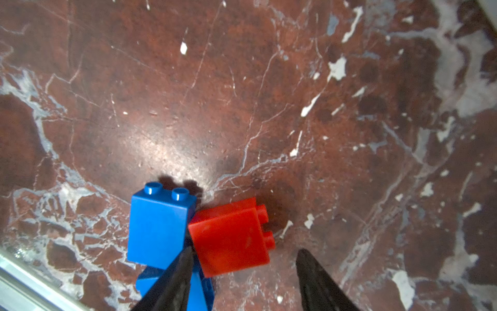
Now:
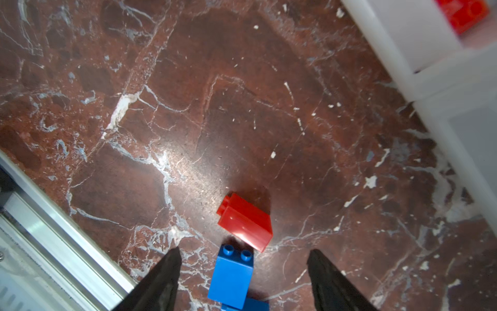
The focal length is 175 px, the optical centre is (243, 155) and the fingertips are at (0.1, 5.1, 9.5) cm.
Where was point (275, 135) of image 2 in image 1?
[181, 14]
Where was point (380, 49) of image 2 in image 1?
out of view
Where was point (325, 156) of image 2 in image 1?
[263, 36]
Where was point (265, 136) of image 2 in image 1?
[167, 19]
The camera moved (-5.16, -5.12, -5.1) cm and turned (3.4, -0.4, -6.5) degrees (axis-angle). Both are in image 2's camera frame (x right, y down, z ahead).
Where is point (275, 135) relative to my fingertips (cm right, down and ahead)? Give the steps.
Match in image 1: (181, 14)
Lens distortion: small
Corrected for the turn = (181, 14) rotated by (-3.4, 0.4, 6.5) degrees = (200, 25)
Disparity in y = 25 - 135 = -110 px
Pixels from centre = 25 - 155 = -130 px
Depth = (focal length * move down - pixels from centre * move ahead) / disparity = (175 * (-5.12) - (-130) * (-5.1)) / (-110) = (-896 - 663) / (-110) = -1559 / (-110) = 14.2 cm
Right of the camera = (x - centre x) * depth / focal length = (275 - 243) * 14.2 / 175 = 2.6 cm
Down from the camera = (y - centre y) * depth / focal length = (135 - 155) * 14.2 / 175 = -1.6 cm
Offset = (right, down, depth) - fingertips = (2.6, -1.6, 14.2) - (0.1, 5.1, 9.5) = (2.5, -6.7, 4.7) cm
Would closing now pinch that exact spot? no
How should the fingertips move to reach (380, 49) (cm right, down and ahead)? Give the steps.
Match in image 1: out of view, so can't triangulate
Depth: about 10.8 cm
Right of the camera: about 8.6 cm
Down from the camera: about -6.1 cm
Offset = (right, down, depth) - fingertips = (8.6, -6.1, 10.8) - (0.1, 5.1, 9.5) = (8.5, -11.2, 1.3) cm
Would closing now pinch that exact spot? no
